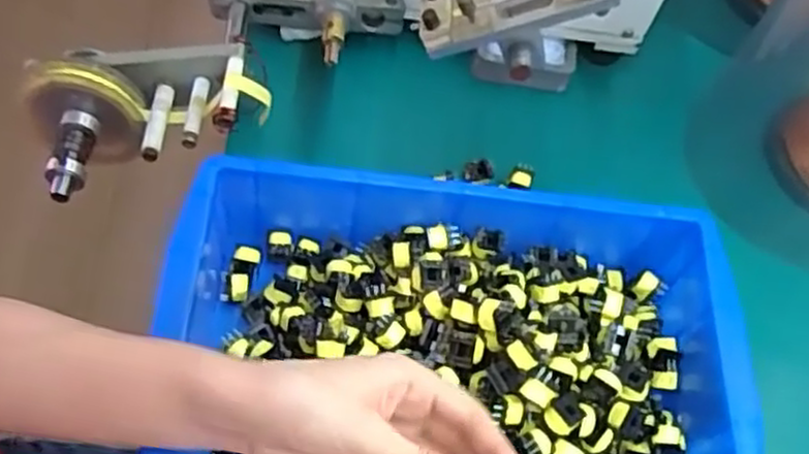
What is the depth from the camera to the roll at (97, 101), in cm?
60.1
